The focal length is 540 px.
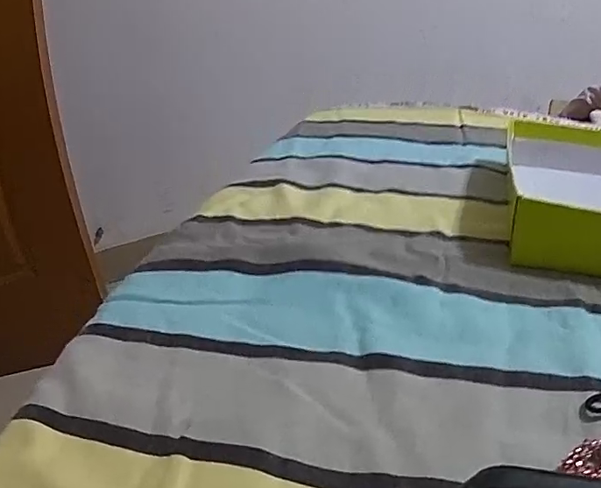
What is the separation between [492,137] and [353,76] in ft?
3.067

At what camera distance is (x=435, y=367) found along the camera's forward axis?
0.180 m

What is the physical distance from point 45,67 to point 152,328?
777mm

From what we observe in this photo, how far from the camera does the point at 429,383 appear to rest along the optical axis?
17.3 cm

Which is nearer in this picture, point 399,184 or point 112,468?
point 112,468

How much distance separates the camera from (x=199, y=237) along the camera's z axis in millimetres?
287

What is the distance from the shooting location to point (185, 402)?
0.590 ft

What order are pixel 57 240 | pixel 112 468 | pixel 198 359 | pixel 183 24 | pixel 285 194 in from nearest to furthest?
pixel 112 468 < pixel 198 359 < pixel 285 194 < pixel 57 240 < pixel 183 24

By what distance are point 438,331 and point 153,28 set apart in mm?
1162

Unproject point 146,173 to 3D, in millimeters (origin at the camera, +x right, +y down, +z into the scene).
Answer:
(-380, -187, 1292)

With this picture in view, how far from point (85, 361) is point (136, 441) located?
5.7 centimetres

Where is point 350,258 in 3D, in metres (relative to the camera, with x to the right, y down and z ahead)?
(0.023, 0.007, 0.250)

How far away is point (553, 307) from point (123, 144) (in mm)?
1210

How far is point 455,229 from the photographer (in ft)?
0.885

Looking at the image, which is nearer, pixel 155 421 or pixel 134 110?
pixel 155 421

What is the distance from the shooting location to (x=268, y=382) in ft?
0.602

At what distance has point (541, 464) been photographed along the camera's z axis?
137 mm

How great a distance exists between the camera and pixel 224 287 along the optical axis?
24.0 centimetres

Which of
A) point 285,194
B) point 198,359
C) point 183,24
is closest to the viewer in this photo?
point 198,359

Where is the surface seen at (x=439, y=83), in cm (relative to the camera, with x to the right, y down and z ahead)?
(32.9, -42.4, 131.9)

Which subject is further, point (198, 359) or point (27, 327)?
point (27, 327)

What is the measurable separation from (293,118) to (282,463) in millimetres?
1212

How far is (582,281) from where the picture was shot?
0.219m
